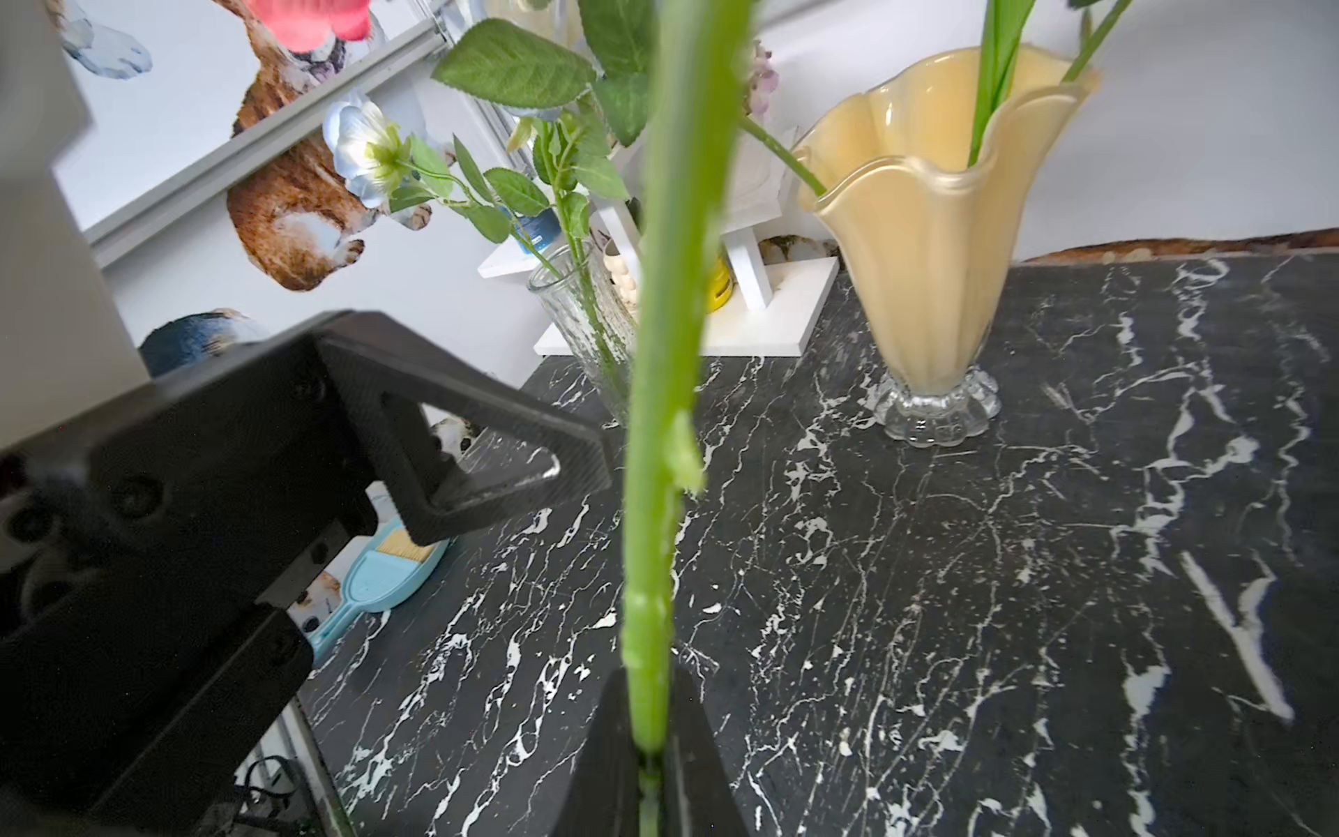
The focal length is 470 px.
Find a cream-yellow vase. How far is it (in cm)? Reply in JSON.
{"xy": [923, 216], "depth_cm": 24.6}
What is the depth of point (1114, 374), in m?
0.352
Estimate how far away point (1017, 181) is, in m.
0.247
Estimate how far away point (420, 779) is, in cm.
40.1
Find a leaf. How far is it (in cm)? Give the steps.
Pixel: (504, 65)
Edges: (456, 45), (579, 93)
Span in the image = √((579 - 456)² + (93 - 45)²) = 132 px
Real span ≈ 4.9 cm
Distance = focal length × real span / span in the image = 470 × 4.9 / 132 = 17.4 cm
